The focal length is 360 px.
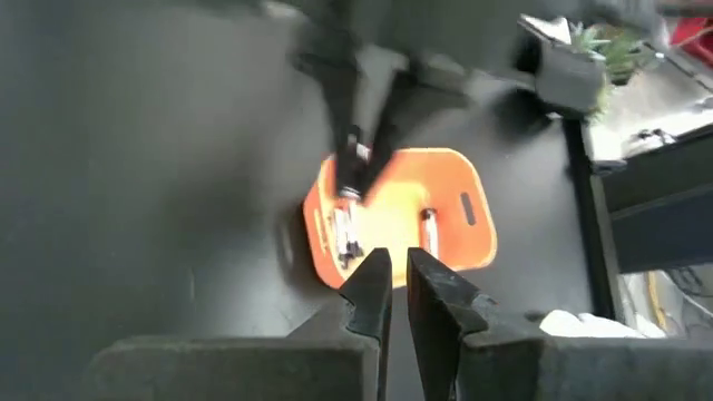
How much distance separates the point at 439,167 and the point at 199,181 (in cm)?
21.0

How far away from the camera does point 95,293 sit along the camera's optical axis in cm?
21.7

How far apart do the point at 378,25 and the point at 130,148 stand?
0.211 metres

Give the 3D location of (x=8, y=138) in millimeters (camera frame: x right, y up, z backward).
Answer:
(-220, 40, -225)

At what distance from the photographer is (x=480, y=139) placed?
46.4cm

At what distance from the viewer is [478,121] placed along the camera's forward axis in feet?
1.551

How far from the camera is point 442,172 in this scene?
0.348m

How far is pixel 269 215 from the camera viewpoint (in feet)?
0.932

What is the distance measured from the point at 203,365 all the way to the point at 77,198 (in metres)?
0.257

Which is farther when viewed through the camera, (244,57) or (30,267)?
(244,57)

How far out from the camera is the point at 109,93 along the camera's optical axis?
0.265 metres

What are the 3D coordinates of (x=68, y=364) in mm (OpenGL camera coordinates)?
(-160, -90, -198)

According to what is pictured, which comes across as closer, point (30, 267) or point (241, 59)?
point (30, 267)

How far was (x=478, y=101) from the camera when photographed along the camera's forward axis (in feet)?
1.597

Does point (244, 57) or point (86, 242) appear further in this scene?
point (244, 57)

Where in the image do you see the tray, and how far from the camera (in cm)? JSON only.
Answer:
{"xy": [457, 212], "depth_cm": 35.8}

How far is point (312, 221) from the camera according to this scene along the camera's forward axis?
275mm

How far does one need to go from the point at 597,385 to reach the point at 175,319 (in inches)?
9.68
